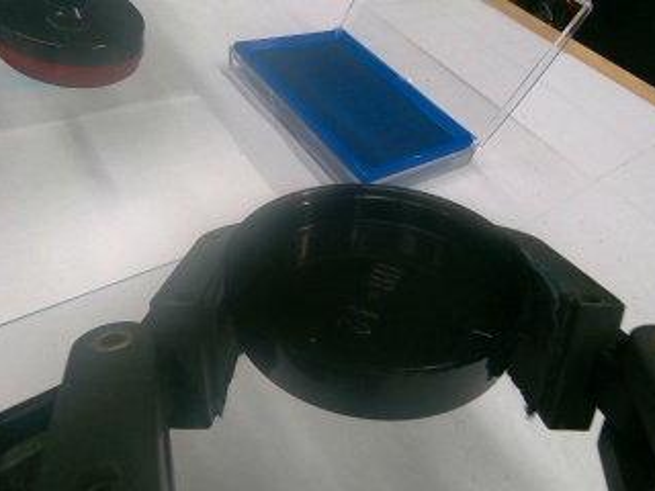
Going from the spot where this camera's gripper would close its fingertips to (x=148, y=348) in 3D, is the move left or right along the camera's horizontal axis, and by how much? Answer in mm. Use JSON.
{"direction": "left", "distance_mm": 35}

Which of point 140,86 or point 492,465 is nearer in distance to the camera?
point 492,465

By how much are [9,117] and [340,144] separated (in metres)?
0.162

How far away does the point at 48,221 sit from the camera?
0.592ft

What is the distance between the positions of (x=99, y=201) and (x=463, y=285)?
161 millimetres

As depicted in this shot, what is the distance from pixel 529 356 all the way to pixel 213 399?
0.057m

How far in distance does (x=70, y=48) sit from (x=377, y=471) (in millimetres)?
173

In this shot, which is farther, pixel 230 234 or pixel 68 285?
pixel 68 285

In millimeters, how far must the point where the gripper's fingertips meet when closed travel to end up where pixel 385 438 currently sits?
70

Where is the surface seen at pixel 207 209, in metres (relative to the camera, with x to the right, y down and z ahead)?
(-0.054, -0.016, 0.201)

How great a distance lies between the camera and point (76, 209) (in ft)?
0.614

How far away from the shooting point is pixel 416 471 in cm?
14.4

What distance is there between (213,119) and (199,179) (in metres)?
0.048

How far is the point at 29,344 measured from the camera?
0.485 ft

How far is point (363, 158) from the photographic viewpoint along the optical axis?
0.223 m

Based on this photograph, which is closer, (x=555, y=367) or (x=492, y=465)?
(x=555, y=367)

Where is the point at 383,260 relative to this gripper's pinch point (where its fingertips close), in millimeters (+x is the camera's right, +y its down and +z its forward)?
(6, -2, 7)

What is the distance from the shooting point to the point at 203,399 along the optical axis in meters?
0.072

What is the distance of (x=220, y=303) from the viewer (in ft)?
0.264

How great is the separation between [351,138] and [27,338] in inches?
6.51

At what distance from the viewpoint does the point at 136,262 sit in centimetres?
17.6

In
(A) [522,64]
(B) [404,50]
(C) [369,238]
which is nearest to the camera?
(C) [369,238]

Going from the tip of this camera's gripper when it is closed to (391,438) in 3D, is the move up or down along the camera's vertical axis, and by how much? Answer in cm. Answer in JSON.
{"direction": "down", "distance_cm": 5.9}

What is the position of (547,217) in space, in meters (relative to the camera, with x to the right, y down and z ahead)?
(0.122, -0.015, 0.245)

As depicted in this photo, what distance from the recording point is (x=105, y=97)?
23.8cm

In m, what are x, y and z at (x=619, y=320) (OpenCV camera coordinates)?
(0.047, 0.012, 0.071)

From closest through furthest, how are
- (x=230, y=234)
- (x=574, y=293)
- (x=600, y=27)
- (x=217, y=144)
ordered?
(x=574, y=293), (x=230, y=234), (x=217, y=144), (x=600, y=27)
